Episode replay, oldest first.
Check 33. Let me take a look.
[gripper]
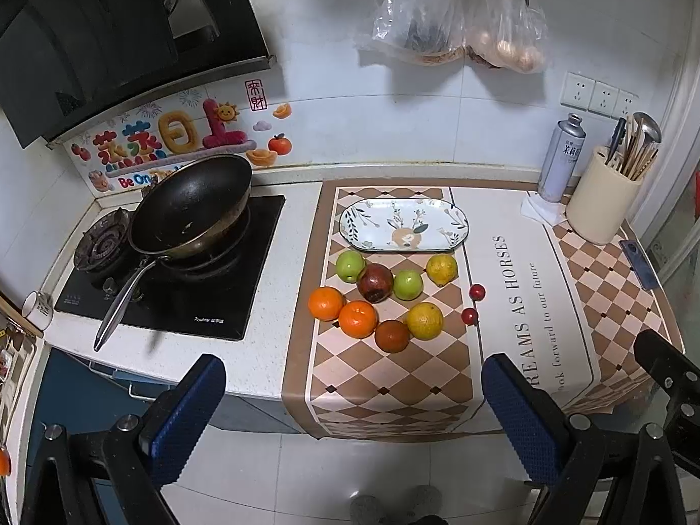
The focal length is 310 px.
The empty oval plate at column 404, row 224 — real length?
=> 28.7 cm
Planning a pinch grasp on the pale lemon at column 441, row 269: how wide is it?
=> 6.1 cm
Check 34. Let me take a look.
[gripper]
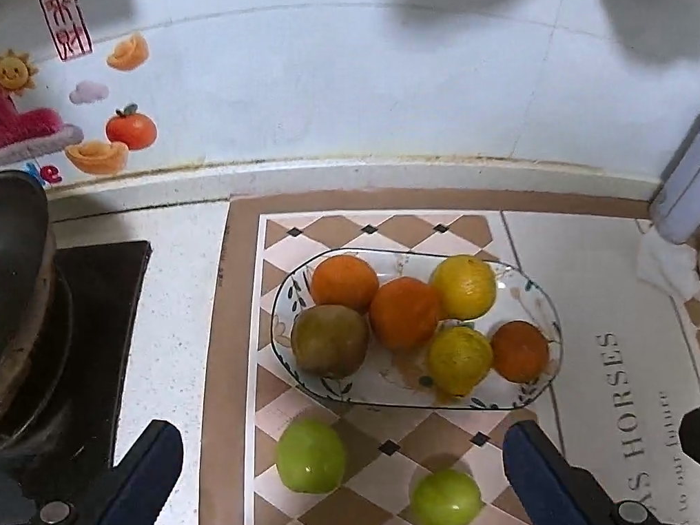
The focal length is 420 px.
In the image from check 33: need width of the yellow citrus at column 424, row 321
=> 5.9 cm
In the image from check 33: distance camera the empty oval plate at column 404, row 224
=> 68.1 cm
